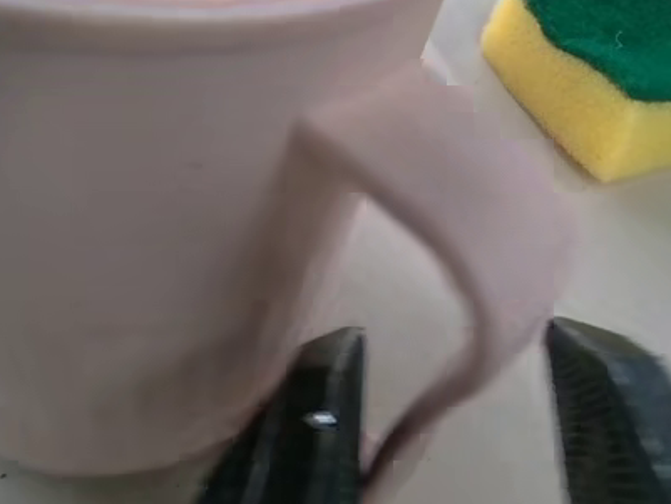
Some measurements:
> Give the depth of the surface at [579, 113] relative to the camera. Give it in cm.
20.1 centimeters
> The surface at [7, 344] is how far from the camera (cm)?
7.6 centimeters
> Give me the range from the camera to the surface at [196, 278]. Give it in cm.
7.4 centimeters
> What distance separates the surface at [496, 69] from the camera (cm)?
23.0 centimeters
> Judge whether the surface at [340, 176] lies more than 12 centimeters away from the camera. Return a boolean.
false
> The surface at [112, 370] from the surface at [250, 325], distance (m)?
0.017 meters
